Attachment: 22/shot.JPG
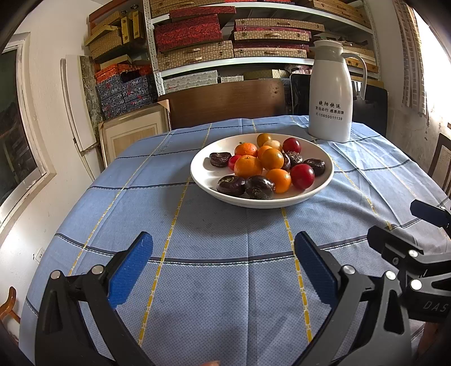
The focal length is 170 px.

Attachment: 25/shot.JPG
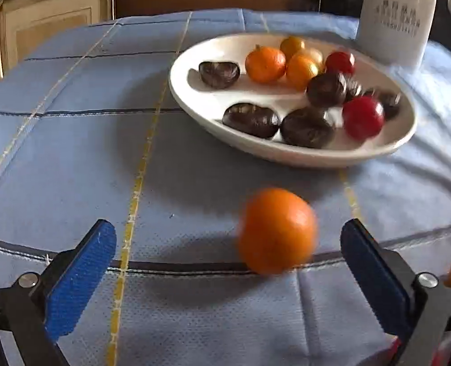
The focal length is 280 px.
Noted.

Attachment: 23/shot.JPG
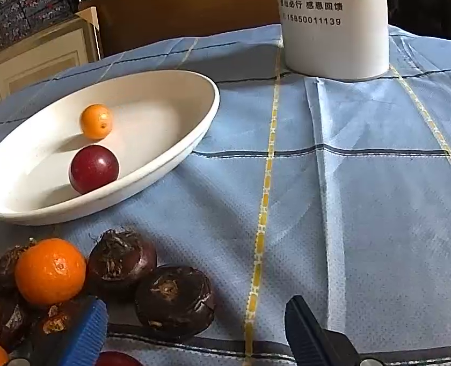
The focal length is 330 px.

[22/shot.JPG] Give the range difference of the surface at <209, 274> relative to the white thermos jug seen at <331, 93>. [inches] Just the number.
-6.7

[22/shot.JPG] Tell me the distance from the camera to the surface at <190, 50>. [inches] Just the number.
34.5

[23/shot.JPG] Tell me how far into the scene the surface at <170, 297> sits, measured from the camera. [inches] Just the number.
5.9

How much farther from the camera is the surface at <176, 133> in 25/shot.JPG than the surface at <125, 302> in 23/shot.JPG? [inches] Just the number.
2.6

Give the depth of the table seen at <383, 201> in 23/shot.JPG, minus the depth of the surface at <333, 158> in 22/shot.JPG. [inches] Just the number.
-5.1

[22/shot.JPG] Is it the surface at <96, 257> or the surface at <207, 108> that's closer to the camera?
surface at <96, 257>

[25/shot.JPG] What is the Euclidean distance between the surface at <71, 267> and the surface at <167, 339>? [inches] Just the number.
3.0

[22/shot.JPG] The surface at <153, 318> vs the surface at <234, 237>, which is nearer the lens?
surface at <153, 318>

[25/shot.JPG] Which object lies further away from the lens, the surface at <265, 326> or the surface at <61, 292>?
surface at <265, 326>

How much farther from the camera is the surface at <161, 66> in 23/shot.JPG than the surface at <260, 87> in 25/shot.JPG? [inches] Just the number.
8.7

